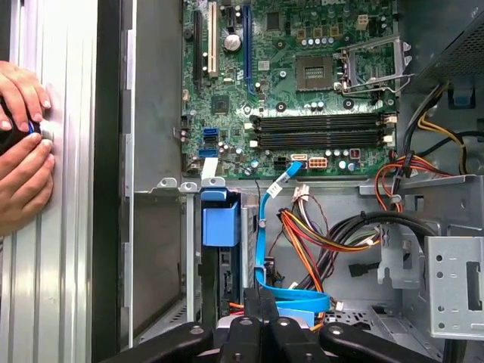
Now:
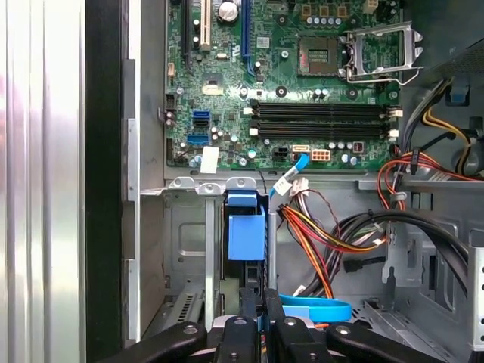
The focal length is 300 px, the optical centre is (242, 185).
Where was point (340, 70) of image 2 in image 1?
[336, 84]
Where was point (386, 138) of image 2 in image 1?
[382, 143]
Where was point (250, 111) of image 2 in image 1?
[250, 126]
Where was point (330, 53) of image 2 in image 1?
[325, 69]
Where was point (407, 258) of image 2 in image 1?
[402, 259]
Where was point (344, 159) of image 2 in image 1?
[342, 166]
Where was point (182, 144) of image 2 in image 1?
[194, 158]
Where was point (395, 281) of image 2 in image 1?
[391, 283]
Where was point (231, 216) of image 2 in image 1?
[204, 209]
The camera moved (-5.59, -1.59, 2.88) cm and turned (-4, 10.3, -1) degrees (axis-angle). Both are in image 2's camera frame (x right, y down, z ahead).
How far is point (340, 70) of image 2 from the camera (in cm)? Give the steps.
Same point in image 1: (336, 84)
Lens distortion: small
Without the rotation = (336, 84) rotated by (4, -10.3, 1) degrees = (283, 66)
Shift in x = 283 − 340 = -57 px
Pixels from centre = 283 − 242 = 41 px
Depth = (focal length × move right − pixels from centre × move ahead) ÷ shift = (300 × (-5.59) − 41 × 2.88) ÷ (-57) = (-1677 − 118.08) ÷ (-57) = -1795.08 ÷ (-57) = 31.5 cm
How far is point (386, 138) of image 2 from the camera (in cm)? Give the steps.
Same point in image 1: (382, 143)
Lens distortion: small
Without the rotation = (382, 143) rotated by (4, -10.3, 1) degrees = (323, 127)
Shift in x = 323 − 386 = -63 px
Pixels from centre = 323 − 242 = 81 px
Depth = (focal length × move right − pixels from centre × move ahead) ÷ shift = (300 × (-5.59) − 81 × 2.88) ÷ (-63) = (-1677 − 233.28) ÷ (-63) = -1910.28 ÷ (-63) = 30.3 cm
